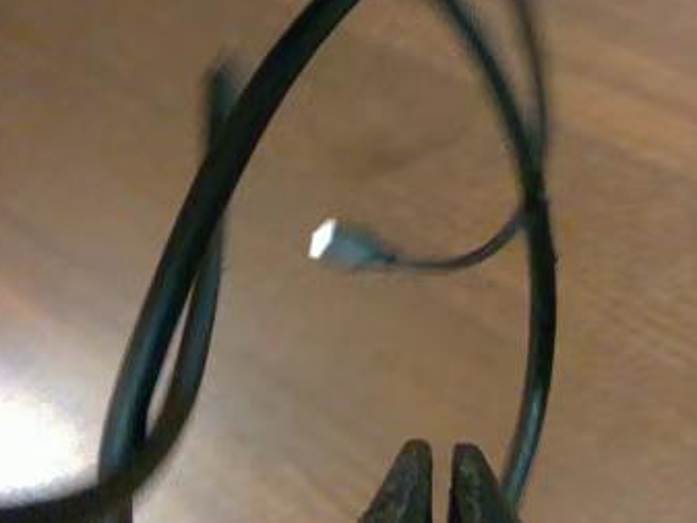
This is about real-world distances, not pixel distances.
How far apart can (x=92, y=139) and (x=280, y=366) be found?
0.778 feet

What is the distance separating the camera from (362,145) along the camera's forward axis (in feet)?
1.479

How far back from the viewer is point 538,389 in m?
0.376

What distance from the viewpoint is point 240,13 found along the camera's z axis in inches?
20.09

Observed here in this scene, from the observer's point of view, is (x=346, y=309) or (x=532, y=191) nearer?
(x=532, y=191)

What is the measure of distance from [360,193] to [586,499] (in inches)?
9.02

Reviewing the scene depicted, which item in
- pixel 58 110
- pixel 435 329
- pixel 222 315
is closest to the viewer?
pixel 435 329

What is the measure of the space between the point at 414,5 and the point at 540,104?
12.0 cm

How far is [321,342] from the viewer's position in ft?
1.413

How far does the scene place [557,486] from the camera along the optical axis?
1.192 feet

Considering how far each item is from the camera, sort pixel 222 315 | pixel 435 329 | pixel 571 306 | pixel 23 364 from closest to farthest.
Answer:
pixel 571 306, pixel 435 329, pixel 222 315, pixel 23 364

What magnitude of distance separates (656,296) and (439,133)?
17.0 cm

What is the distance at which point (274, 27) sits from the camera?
49.7 cm

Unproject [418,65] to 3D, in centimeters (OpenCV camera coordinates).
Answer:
(4.9, -13.4, 44.9)

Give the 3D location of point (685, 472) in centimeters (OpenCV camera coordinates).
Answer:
(18.0, 11.3, 34.1)

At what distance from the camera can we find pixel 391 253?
0.427 metres

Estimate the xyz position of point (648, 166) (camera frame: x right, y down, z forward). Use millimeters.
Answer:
(180, -57, 381)

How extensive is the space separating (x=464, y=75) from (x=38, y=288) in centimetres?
33.9

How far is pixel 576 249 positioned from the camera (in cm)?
38.6

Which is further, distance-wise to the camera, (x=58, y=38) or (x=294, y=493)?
(x=58, y=38)

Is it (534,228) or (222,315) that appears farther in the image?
(222,315)

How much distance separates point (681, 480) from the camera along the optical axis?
0.341 meters

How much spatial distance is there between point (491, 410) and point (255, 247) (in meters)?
0.189
